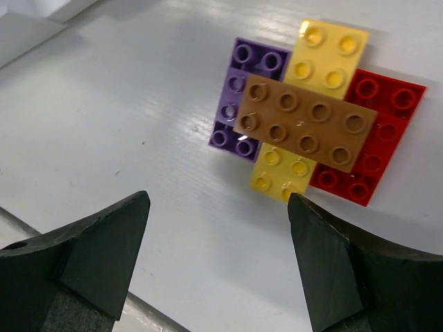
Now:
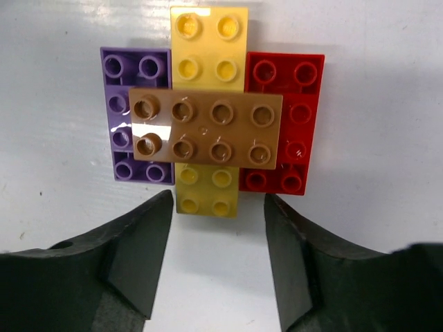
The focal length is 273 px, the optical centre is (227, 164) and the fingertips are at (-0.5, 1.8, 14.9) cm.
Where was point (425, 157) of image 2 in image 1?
out of view
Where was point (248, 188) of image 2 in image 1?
[318, 184]
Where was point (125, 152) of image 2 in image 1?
[225, 124]
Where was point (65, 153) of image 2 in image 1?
[174, 115]
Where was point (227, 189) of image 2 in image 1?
[299, 179]
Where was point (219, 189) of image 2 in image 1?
[292, 177]
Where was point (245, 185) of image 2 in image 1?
[316, 181]
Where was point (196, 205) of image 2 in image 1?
[268, 185]
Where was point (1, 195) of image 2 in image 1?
[114, 136]
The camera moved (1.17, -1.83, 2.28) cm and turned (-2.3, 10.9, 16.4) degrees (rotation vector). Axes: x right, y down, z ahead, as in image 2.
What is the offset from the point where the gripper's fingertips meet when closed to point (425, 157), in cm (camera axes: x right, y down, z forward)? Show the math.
Same point in image 1: out of view, so can't triangulate
Estimated depth ~ 13.6 cm
Right of the camera = (x - centre x) * depth / focal length = (425 - 227) * 13.6 / 273 = 9.9 cm
Down from the camera = (y - centre y) * depth / focal length = (157 - 164) * 13.6 / 273 = -0.3 cm
From the fingertips = (right, down, depth) - fingertips = (9.9, -0.3, 13.6) - (-0.5, 1.8, 14.9) = (10.4, -2.1, -1.3) cm
Would the fingertips close on that exact spot? no
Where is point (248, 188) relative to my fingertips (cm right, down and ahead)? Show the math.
Same point in image 1: (318, 184)
Lens distortion: small
With the camera's turn undone = (318, 184) rotated by (2.3, -10.9, -16.4) degrees = (264, 154)
Parallax in y = 154 - 188 = -34 px
Pixels from centre = 154 - 164 = -10 px
Depth = (focal length * move down - pixels from centre * move ahead) / parallax = (273 * (-1.83) - (-10) * 2.28) / (-34) = (-499.59 - (-22.8)) / (-34) = -476.79 / (-34) = 14.0 cm
Right of the camera = (x - centre x) * depth / focal length = (248 - 227) * 14.0 / 273 = 1.1 cm
Down from the camera = (y - centre y) * depth / focal length = (188 - 164) * 14.0 / 273 = 1.2 cm
From the fingertips = (right, down, depth) - fingertips = (1.1, 1.2, 14.0) - (-0.5, 1.8, 14.9) = (1.6, -0.6, -0.9) cm
Would the fingertips close on that exact spot? maybe
